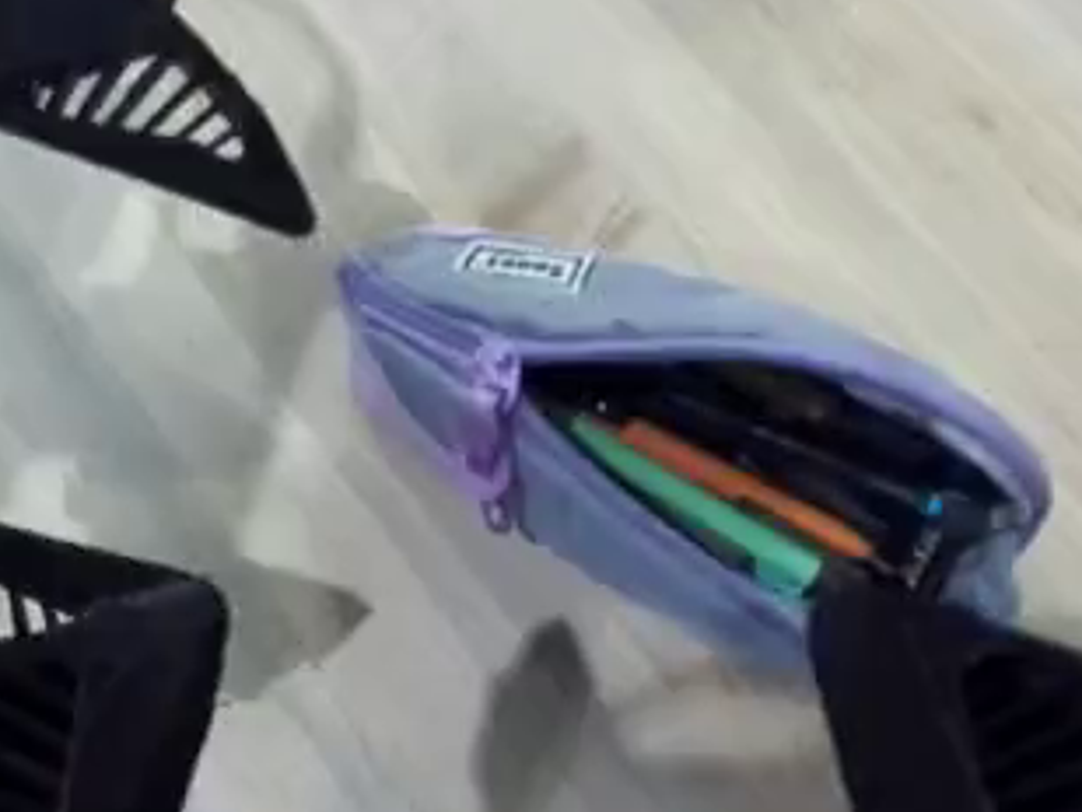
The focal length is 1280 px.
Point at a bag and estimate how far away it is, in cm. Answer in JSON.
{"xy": [558, 365], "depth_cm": 35.1}
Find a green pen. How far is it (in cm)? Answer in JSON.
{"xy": [786, 561], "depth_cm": 37.0}
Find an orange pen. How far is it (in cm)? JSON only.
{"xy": [691, 460], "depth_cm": 38.3}
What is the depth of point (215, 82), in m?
0.298
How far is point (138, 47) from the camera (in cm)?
28.5
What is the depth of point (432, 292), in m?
0.360
